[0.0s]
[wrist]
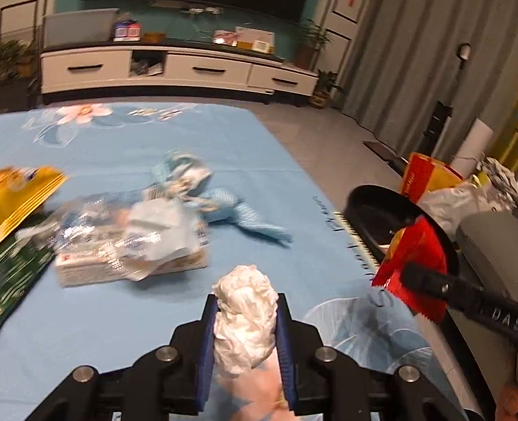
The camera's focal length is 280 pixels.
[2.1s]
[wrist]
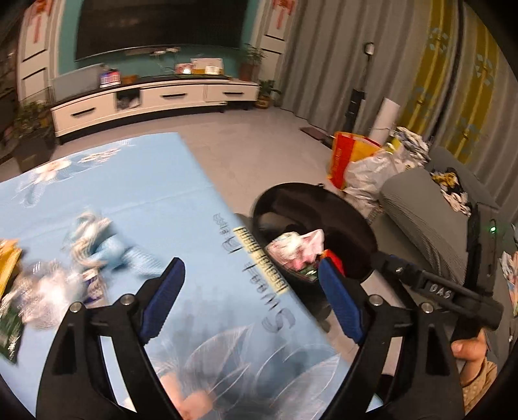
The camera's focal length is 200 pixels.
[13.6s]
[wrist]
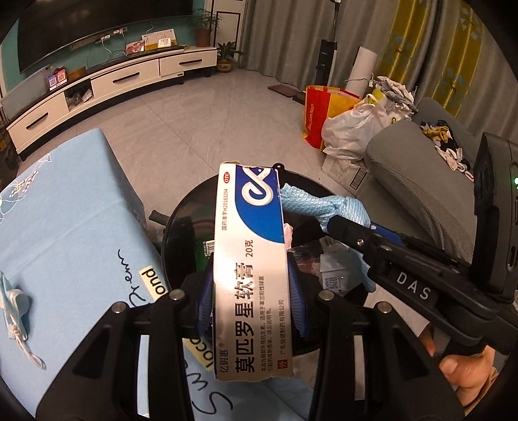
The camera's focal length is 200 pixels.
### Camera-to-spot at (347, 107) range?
That's 862 mm.

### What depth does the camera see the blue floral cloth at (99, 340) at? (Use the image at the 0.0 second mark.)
About 158 mm from the camera.

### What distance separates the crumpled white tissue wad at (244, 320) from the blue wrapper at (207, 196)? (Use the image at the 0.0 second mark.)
Just about 189 mm.

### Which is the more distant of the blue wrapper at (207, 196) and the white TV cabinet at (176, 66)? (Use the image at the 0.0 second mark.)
The white TV cabinet.

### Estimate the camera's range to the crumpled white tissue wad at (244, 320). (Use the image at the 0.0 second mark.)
Somewhere near 101 mm.

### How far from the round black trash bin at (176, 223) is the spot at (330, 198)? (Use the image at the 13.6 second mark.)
Around 147 mm, point to point.

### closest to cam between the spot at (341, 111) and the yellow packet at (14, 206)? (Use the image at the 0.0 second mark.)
Looks like the yellow packet at (14, 206).

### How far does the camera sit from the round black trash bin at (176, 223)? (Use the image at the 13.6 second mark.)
191 mm from the camera.

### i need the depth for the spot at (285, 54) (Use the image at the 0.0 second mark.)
Its depth is about 2090 mm.

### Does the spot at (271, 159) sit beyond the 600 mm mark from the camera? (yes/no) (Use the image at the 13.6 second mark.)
Yes

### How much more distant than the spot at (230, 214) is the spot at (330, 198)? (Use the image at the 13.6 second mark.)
Approximately 46 mm.

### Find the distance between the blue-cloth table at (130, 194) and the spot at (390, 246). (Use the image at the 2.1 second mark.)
Estimated: 835 mm.

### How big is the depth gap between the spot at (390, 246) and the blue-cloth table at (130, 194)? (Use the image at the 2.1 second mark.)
Around 348 mm, I think.

